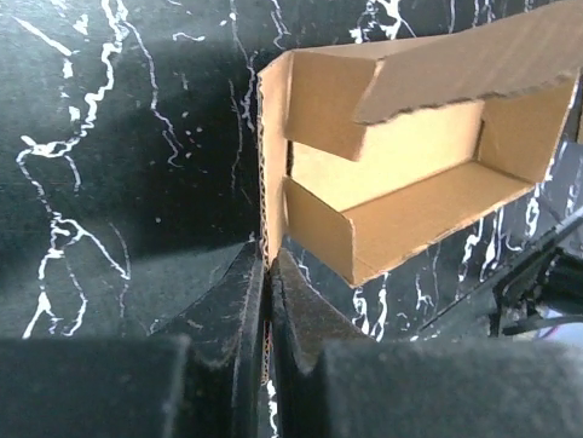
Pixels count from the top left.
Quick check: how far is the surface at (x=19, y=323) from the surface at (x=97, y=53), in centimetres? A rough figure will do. 10 cm
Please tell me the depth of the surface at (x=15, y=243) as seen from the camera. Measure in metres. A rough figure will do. 0.16 m
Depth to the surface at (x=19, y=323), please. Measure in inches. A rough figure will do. 7 in
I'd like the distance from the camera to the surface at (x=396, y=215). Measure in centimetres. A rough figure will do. 25 cm
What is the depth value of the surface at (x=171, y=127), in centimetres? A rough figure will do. 18 cm
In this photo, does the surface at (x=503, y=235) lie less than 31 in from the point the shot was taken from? Yes
